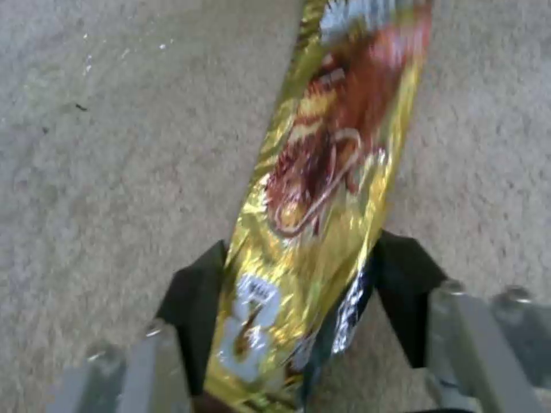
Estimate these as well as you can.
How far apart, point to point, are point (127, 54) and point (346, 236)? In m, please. About 0.171 m.
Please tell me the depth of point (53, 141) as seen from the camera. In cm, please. Point (53, 141) sits about 16.5 cm away.
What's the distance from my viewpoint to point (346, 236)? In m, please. That's 0.107 m.
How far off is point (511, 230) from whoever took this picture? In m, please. Looks like 0.140 m.
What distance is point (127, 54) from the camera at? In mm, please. The camera is 187 mm from point (127, 54).
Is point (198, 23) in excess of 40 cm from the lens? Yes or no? no
